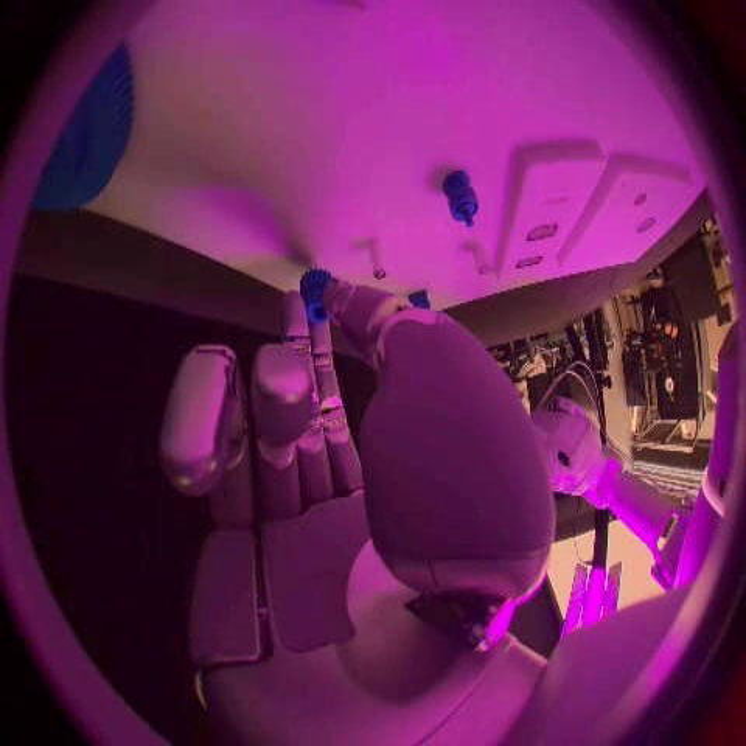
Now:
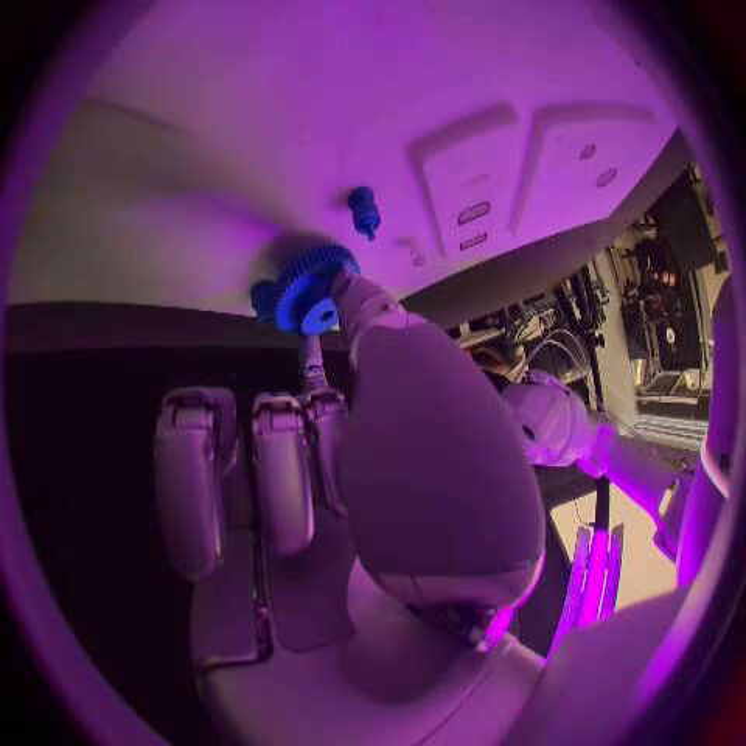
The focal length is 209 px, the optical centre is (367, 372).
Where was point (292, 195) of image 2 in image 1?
[397, 152]
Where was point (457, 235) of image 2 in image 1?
[519, 252]
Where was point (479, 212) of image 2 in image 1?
[545, 233]
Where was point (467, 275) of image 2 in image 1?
[503, 298]
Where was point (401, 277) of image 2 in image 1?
[450, 286]
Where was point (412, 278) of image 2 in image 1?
[457, 290]
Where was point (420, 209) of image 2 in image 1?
[498, 216]
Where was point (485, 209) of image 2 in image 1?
[551, 231]
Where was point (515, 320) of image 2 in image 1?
[519, 355]
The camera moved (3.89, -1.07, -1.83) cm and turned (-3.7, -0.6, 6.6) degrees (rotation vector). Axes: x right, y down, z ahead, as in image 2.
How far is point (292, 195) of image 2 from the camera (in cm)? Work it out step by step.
In image 1: (397, 152)
Lens distortion: too large to triangulate
Depth by eye ≈ 8.0 cm
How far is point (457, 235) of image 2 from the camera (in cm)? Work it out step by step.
In image 1: (519, 252)
Lens distortion: too large to triangulate
Depth by eye ≈ 13.6 cm
